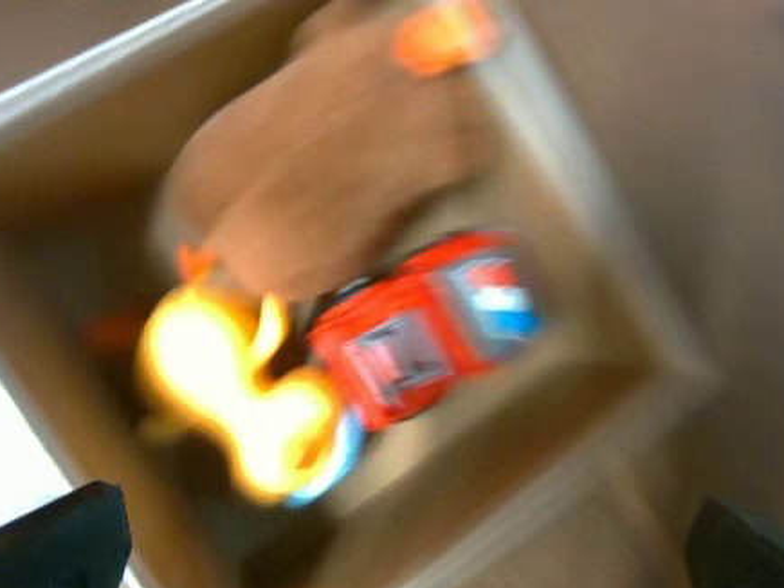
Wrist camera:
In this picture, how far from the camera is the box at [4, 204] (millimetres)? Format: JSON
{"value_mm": 203}
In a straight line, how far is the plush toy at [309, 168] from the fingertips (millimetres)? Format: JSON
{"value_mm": 130}
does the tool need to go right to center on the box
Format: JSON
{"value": false}
